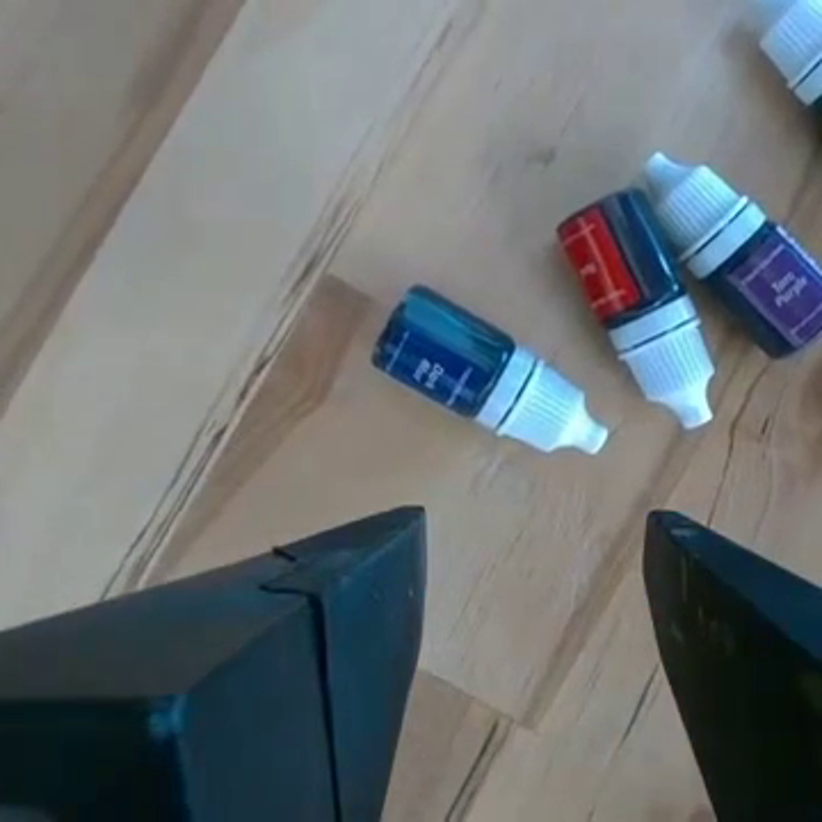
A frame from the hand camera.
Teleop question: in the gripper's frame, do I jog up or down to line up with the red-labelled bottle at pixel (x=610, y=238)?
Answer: up
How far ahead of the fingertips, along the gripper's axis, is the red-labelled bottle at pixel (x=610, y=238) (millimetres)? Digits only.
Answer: 54
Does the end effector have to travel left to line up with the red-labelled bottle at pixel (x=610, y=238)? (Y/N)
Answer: N
